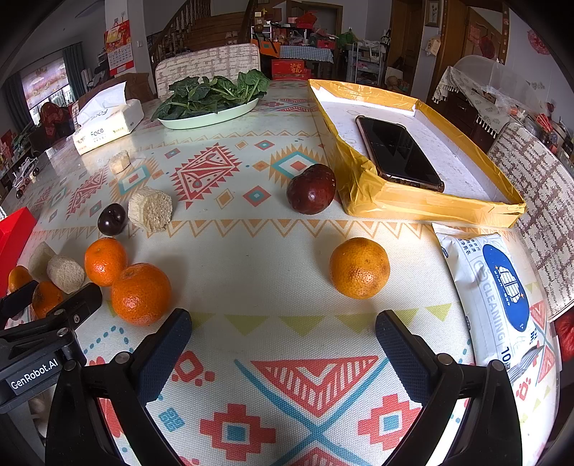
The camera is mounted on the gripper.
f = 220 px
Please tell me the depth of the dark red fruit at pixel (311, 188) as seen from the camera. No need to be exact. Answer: 14 centimetres
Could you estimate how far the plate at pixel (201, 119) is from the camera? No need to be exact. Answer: 25 centimetres
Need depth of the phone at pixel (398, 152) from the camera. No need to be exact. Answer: 20 centimetres
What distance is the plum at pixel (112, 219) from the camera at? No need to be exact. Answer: 14 centimetres
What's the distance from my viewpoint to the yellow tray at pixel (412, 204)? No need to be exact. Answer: 13 centimetres
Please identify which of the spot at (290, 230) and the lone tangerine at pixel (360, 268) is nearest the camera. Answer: the lone tangerine at pixel (360, 268)
